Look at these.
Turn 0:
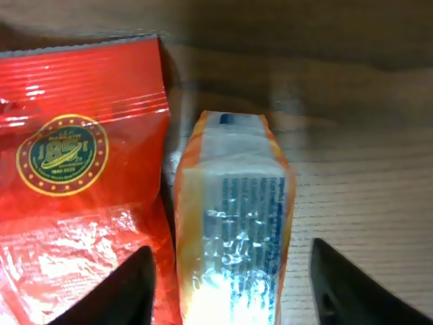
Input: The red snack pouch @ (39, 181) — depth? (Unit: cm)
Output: 9.5
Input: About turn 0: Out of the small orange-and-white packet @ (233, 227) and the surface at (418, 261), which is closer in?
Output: small orange-and-white packet @ (233, 227)
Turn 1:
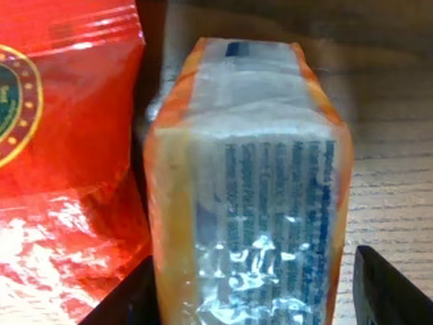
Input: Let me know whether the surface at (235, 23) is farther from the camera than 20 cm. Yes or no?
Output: No.
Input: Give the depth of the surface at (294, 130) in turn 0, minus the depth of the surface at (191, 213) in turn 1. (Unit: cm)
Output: 5.1
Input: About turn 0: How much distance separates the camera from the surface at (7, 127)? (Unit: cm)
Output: 10.0
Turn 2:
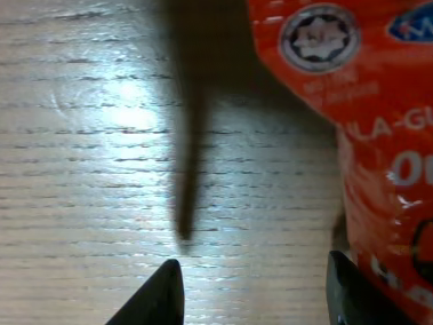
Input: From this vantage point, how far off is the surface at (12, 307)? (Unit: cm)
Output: 12.7
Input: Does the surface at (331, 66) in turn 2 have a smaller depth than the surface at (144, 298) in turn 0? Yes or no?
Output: Yes.
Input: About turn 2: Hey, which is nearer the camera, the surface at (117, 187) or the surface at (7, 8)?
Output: surface at (7, 8)
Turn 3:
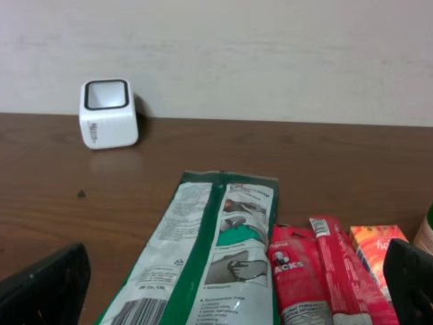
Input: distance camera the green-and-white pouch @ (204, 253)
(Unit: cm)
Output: 26.9
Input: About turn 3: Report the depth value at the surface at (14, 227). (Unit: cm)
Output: 35.3
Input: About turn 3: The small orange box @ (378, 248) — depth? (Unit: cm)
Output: 27.8
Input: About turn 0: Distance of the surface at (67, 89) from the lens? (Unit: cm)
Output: 10.0
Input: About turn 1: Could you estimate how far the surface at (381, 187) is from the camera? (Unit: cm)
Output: 11.4
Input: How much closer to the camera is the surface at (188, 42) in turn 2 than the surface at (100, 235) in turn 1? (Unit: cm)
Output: 2.7
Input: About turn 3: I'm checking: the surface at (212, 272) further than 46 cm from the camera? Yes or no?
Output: No.
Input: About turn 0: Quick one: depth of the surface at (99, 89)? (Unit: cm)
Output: 10.0
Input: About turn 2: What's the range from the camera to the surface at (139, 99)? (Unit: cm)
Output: 7.5
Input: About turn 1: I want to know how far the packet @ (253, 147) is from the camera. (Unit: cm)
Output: 5.7
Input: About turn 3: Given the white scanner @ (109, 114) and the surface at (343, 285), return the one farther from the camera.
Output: white scanner @ (109, 114)
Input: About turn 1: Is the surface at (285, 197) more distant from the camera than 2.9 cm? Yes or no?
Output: Yes.
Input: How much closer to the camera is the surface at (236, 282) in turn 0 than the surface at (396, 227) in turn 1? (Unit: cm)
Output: 4.5
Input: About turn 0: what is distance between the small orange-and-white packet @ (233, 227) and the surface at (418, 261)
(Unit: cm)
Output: 11.8
